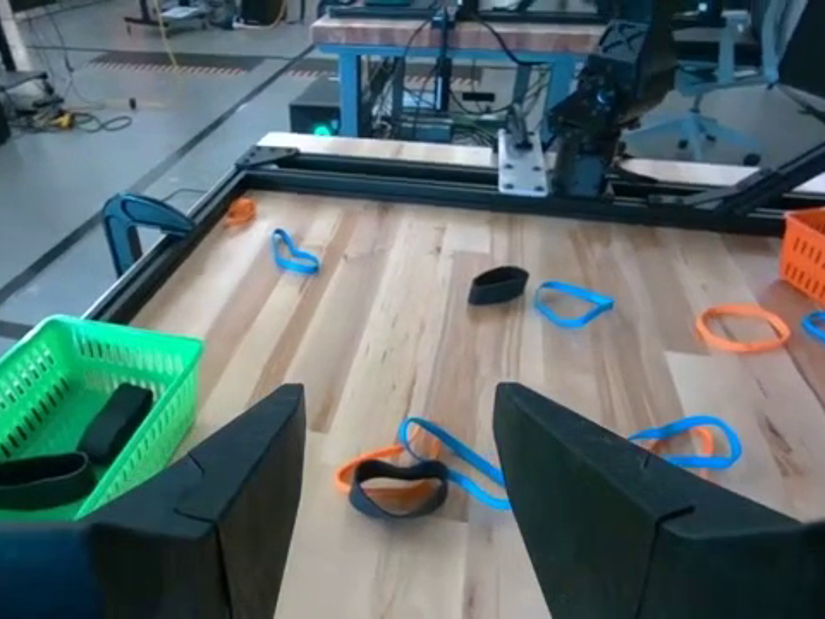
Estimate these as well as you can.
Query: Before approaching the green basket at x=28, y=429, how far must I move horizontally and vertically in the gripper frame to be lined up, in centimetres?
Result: left by 21.1 / down by 12.5
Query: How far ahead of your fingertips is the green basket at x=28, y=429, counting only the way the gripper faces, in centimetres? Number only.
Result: 19.6
